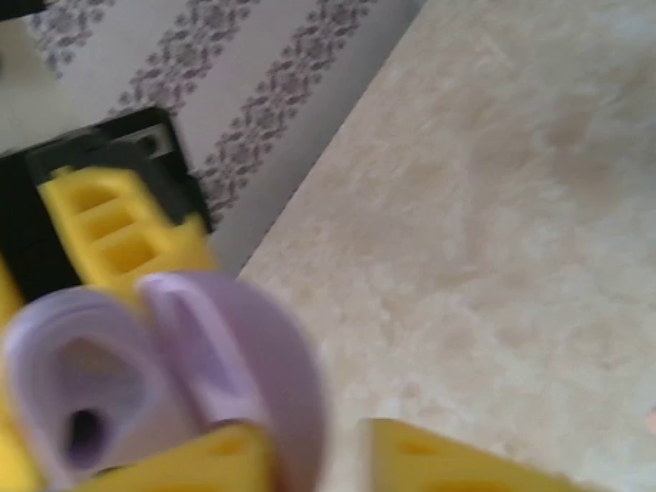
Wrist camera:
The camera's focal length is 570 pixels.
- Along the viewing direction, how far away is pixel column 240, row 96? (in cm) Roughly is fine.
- The depth is 75 cm.
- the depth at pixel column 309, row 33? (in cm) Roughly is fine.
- The camera is 77 cm from pixel column 309, row 33.
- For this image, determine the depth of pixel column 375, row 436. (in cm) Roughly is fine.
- I'd say 8 cm.
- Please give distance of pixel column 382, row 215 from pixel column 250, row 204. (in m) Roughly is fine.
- Roughly 0.28 m in a straight line.
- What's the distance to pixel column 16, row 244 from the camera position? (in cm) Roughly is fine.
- 15 cm, roughly.
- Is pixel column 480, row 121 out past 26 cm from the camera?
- yes
